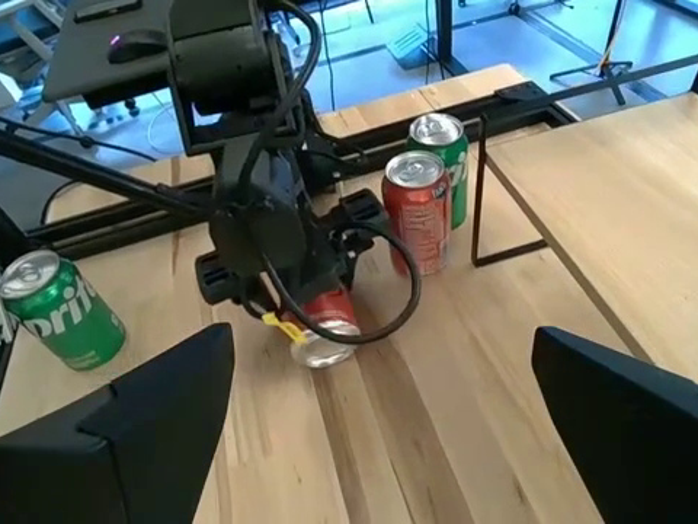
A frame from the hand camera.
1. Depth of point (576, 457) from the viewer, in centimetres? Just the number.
9.0
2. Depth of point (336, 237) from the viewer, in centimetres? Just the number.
44.0
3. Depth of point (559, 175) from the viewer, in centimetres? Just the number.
36.1
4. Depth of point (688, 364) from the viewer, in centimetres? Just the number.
24.7
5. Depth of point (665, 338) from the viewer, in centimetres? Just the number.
25.8
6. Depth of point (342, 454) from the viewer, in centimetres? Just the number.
38.9
